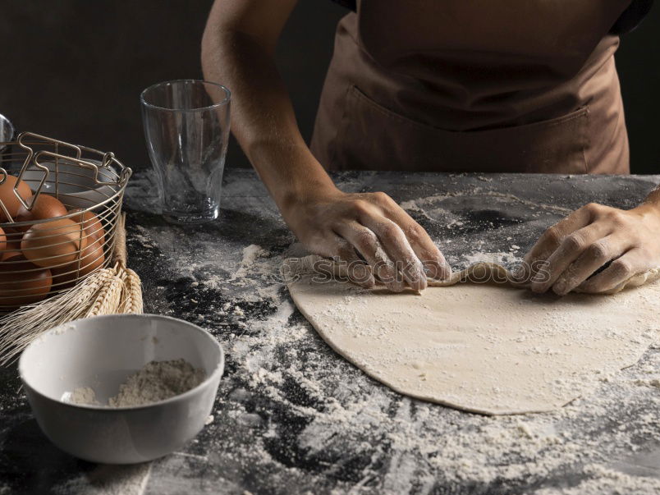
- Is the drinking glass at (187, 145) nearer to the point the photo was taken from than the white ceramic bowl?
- No
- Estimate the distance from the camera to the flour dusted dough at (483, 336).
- About 113.3 cm
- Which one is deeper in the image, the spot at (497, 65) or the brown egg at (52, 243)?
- The spot at (497, 65)
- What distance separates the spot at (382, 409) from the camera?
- About 103.1 cm
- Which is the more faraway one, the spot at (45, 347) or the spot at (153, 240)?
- The spot at (153, 240)
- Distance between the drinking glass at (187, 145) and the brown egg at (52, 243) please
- About 22.4 cm
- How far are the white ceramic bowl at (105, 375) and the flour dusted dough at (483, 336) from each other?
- About 33.3 cm
